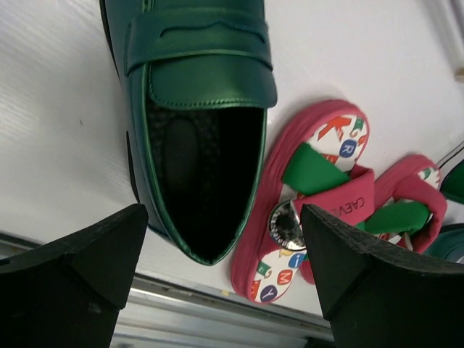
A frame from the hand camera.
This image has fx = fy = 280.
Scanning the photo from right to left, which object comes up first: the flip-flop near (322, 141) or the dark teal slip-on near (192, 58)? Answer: the flip-flop
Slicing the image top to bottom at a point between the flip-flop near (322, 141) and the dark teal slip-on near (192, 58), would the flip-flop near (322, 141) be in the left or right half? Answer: right
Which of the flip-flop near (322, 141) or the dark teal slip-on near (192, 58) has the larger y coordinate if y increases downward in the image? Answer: the flip-flop
